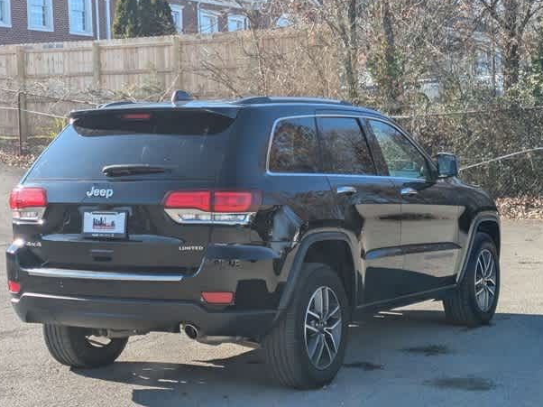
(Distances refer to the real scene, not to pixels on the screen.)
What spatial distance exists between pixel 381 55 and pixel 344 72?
2.59 ft

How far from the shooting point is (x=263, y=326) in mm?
5448

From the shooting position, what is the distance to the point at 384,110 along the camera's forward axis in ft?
56.1

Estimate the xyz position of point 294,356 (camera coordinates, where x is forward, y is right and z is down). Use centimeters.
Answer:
(567, 14, 96)

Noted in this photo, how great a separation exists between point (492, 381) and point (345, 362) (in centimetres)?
111

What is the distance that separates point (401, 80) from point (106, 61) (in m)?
8.52

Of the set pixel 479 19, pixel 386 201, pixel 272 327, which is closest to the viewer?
pixel 272 327

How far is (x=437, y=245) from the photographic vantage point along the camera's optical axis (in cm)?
741

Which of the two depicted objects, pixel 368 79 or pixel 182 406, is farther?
pixel 368 79

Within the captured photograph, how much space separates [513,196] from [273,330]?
37.4ft

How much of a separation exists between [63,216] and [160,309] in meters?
0.93

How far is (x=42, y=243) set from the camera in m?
5.77

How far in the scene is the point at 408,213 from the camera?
702cm

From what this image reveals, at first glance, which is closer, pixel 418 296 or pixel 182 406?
pixel 182 406

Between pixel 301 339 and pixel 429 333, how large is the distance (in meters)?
2.43

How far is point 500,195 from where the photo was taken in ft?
53.1

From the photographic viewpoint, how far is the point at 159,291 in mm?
5370

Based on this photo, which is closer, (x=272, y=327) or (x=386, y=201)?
(x=272, y=327)

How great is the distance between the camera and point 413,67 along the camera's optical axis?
1698 cm

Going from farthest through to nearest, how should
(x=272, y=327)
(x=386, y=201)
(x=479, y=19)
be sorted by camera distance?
1. (x=479, y=19)
2. (x=386, y=201)
3. (x=272, y=327)

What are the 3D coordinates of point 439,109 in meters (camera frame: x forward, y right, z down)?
(16.57, 3.09, -1.72)

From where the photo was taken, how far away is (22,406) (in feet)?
18.4

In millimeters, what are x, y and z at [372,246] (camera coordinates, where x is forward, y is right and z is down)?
(6501, 732, 312)
